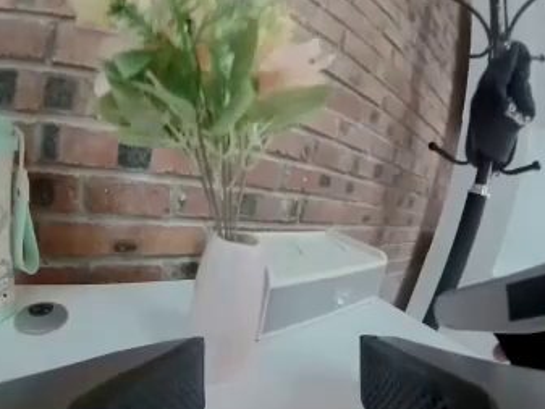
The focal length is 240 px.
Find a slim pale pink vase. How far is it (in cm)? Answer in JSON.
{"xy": [232, 270], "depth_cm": 16.2}
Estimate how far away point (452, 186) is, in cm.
78.0
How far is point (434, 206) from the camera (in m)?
0.919
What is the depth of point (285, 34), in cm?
13.1
